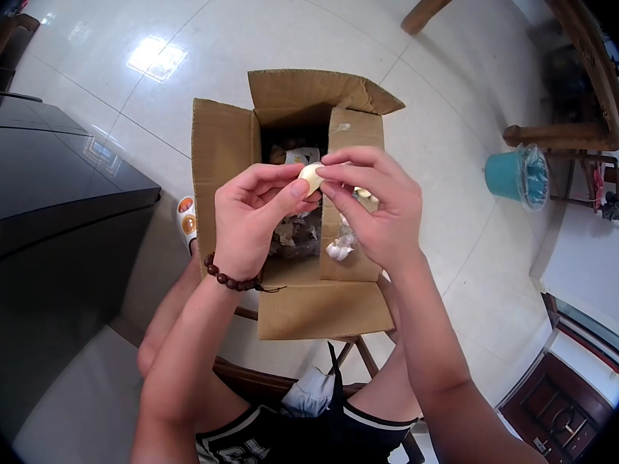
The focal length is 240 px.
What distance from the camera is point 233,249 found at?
0.218m

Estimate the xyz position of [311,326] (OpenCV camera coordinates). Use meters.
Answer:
(0.005, 0.174, 0.415)

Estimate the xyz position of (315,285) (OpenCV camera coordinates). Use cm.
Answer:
(1.4, 11.8, 51.6)

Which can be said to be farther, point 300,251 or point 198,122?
point 300,251

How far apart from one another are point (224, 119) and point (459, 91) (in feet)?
3.309

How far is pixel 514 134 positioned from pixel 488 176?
290 millimetres

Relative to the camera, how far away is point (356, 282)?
1.760 ft

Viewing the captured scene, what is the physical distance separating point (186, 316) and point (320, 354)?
32.70 inches

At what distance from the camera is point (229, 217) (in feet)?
0.726

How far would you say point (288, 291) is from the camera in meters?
0.487

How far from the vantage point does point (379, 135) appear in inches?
17.93

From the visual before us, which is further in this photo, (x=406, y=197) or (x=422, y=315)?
(x=422, y=315)

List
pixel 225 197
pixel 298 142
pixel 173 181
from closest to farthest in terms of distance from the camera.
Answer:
pixel 225 197, pixel 298 142, pixel 173 181

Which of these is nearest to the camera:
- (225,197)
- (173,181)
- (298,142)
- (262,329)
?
(225,197)

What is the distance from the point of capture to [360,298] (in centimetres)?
48.5

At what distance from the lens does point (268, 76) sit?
0.300 m

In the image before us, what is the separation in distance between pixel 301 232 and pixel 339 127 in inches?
14.08

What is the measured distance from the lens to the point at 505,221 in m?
0.919

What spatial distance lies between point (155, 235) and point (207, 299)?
0.678 m

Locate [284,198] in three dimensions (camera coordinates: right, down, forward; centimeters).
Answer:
(-2.3, -3.1, 21.6)

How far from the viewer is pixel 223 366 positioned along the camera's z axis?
1.389 feet

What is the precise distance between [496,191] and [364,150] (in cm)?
103.5

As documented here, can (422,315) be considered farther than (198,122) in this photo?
No
